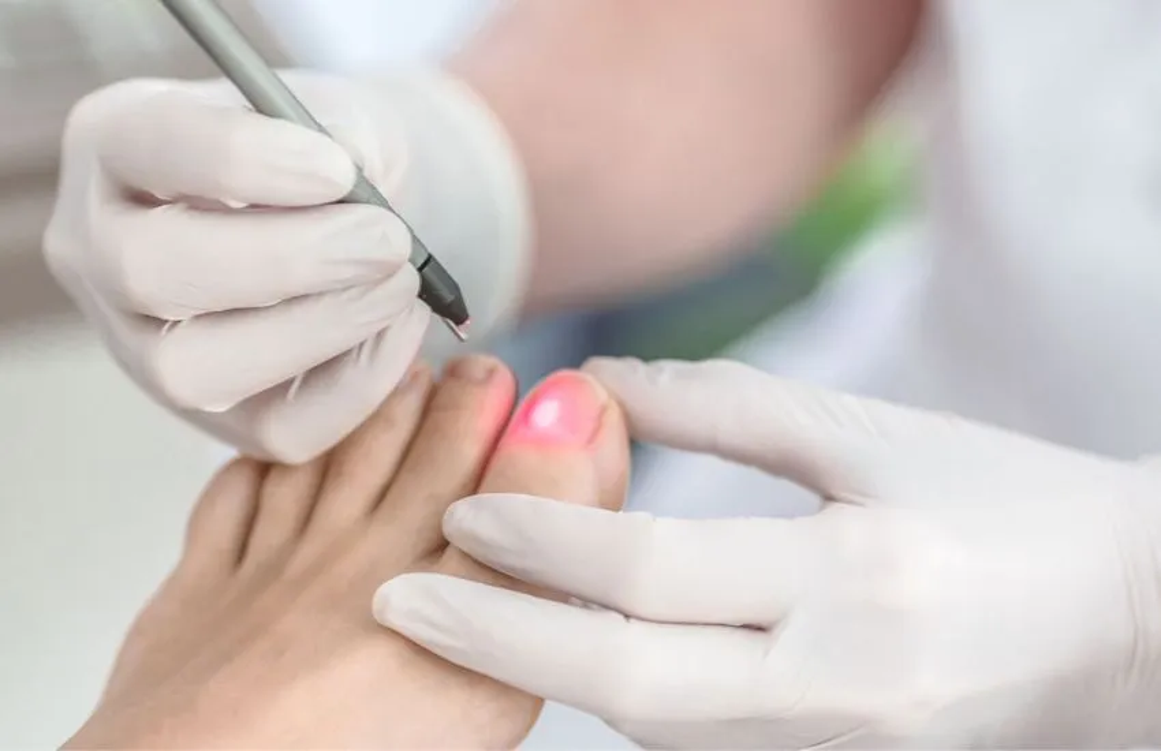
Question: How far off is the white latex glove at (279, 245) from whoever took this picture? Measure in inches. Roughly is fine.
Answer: 13 in

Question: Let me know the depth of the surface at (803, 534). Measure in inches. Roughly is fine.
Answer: 13 in

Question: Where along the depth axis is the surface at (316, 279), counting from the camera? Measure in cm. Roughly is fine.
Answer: 34 cm

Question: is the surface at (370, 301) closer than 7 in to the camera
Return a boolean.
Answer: false

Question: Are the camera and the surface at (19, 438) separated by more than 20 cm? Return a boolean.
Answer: true

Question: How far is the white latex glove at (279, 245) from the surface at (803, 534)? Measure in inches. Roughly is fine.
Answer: 5 in

